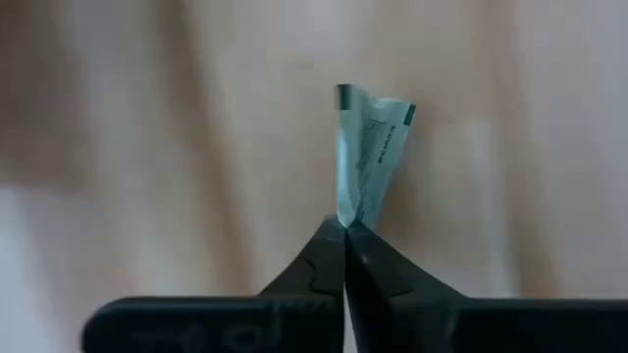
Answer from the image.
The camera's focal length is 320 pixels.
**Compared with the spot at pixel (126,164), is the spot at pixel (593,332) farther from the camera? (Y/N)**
N

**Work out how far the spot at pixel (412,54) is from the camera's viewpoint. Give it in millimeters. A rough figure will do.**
102 millimeters

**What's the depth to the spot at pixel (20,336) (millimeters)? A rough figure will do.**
123 millimeters

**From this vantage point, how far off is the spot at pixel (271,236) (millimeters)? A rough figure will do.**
112 millimeters

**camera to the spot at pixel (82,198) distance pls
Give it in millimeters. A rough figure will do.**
115 millimeters

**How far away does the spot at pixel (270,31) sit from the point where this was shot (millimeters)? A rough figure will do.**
104 millimeters

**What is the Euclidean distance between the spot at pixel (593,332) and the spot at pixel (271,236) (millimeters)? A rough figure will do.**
90 millimeters

